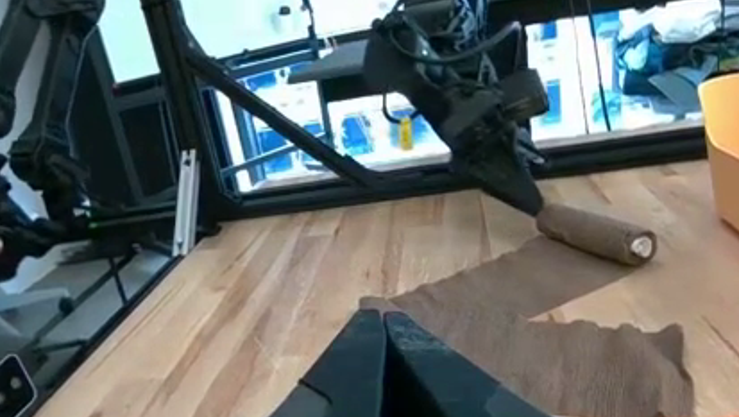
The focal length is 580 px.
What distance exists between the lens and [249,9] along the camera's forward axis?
10.932 feet

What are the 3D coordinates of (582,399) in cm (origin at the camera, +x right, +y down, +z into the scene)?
(12.6, 11.4, 34.7)

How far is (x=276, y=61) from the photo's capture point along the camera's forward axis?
3.41m

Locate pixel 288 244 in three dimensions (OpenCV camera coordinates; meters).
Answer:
(-0.096, 0.042, 0.676)

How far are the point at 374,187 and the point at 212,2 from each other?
2912 millimetres

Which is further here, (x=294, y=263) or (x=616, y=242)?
(x=294, y=263)

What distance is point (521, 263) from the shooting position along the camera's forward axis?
0.53 meters

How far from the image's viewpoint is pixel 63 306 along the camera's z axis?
2.54m

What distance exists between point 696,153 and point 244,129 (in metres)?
0.60

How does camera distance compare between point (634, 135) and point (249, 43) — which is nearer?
point (634, 135)

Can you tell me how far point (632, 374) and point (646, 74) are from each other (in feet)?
9.78

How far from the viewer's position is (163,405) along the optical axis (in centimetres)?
41.1

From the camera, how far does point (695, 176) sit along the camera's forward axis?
0.65 metres

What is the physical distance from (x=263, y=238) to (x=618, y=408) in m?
0.47

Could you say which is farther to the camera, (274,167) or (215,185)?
(274,167)

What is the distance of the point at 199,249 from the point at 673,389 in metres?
0.54

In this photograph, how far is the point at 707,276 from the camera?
0.46 metres

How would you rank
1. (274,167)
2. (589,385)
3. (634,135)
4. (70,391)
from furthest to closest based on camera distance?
(274,167) > (634,135) > (70,391) > (589,385)

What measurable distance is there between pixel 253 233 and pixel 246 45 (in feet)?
9.49

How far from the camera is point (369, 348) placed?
0.285 ft

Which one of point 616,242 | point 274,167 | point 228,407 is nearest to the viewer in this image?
point 228,407

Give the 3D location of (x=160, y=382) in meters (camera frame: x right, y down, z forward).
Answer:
(-0.165, 0.137, 0.440)

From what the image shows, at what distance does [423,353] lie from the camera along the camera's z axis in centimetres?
8.5
